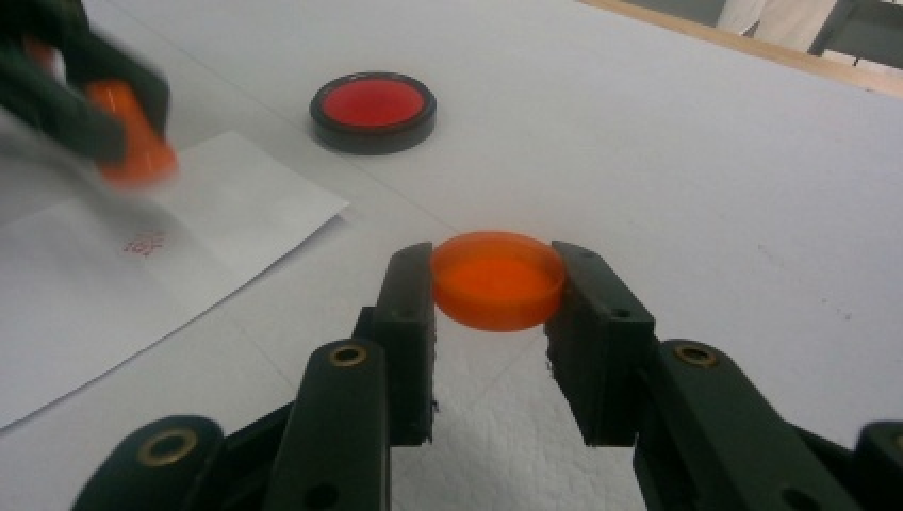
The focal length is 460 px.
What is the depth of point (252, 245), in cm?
19.2
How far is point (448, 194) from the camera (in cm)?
21.9
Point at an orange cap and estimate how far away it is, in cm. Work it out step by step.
Position in the image: (148, 165)
Edge pixels: (123, 81), (141, 186)
Apparent span = √((141 - 123)² + (186 - 81)²) = 107 px
Real span ≈ 3.7 cm
Distance = focal length · real span / apparent span = 460 · 3.7 / 107 = 15.9 cm
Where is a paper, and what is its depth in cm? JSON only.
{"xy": [120, 260], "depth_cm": 18.5}
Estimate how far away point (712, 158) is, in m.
0.25
